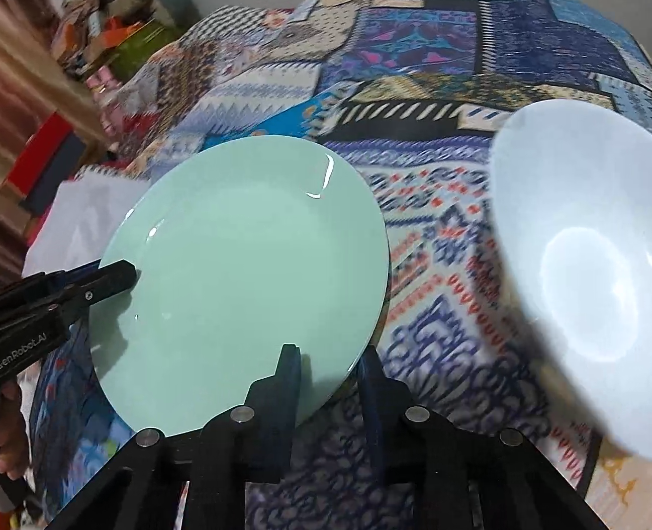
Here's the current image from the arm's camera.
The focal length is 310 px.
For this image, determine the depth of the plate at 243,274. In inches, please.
approximately 6.0 inches
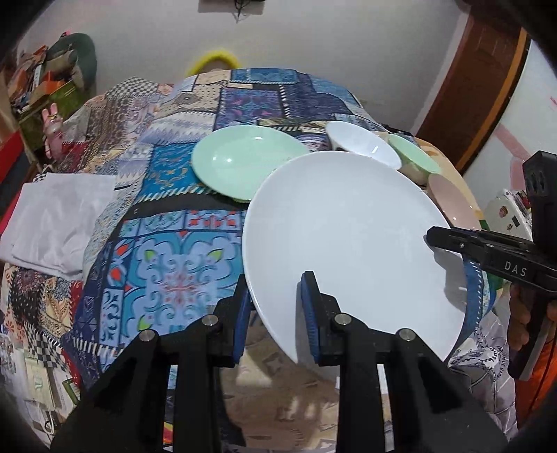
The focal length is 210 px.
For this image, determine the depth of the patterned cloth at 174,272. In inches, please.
approximately 7.4 inches
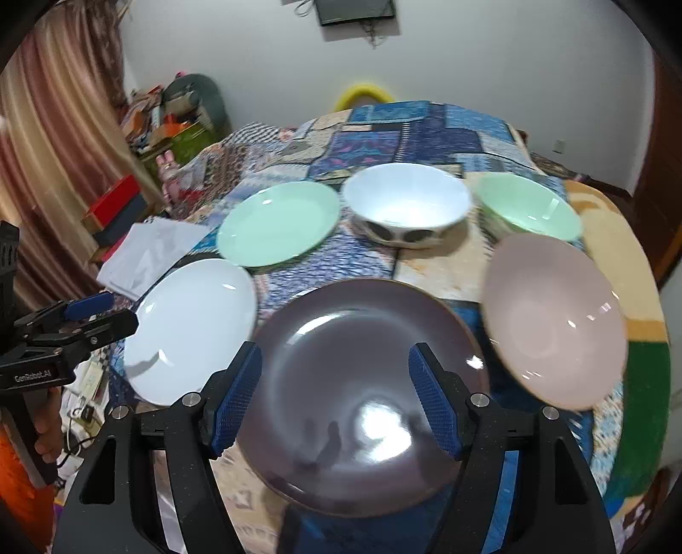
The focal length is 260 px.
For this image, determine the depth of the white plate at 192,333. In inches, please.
approximately 10.1 inches
